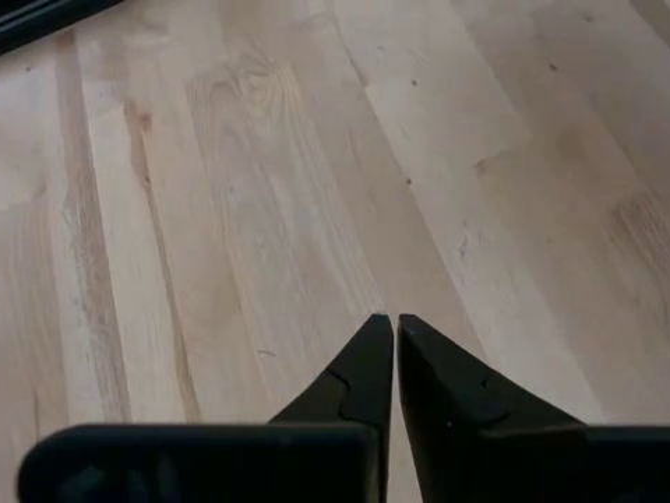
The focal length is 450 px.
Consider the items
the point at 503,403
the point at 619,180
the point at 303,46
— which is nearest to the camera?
the point at 503,403

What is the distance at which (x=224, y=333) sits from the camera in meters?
0.314

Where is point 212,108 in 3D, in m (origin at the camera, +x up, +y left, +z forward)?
(0.120, 0.103, 0.383)

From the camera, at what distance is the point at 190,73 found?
1.319 feet

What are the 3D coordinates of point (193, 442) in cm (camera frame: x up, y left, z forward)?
(-1.5, 1.1, 3.5)

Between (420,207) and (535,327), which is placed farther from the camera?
(420,207)

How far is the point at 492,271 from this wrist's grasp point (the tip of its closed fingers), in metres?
0.203

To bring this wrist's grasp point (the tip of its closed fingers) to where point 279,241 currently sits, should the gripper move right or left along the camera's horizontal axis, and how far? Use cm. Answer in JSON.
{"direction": "left", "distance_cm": 5.3}

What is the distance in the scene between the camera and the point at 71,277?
0.355 m

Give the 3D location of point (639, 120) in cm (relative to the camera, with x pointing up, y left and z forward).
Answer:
(9.0, -20.9, 30.4)

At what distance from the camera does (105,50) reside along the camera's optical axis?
435 millimetres

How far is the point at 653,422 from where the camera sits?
9.67 inches

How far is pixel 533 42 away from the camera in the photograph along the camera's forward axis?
0.341 metres

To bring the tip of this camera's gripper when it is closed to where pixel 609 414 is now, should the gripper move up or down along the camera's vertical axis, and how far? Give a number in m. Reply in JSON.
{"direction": "down", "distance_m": 0.073}

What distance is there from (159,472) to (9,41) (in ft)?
1.869

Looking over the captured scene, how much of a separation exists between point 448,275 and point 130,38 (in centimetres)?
37.3

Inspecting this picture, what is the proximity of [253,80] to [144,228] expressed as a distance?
152mm

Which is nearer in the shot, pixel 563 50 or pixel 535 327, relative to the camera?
pixel 535 327

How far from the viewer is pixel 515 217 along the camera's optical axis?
300 millimetres

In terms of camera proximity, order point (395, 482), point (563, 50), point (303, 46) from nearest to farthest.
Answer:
point (395, 482), point (563, 50), point (303, 46)

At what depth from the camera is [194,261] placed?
1.107 ft

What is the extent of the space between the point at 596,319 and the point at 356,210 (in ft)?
0.555

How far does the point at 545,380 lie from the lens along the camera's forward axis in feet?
0.866

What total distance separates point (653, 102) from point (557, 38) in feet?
0.278

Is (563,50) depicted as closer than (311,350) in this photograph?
No

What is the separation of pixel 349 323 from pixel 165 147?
217 mm

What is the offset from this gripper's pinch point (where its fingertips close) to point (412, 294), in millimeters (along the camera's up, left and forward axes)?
(-9, -38, 188)
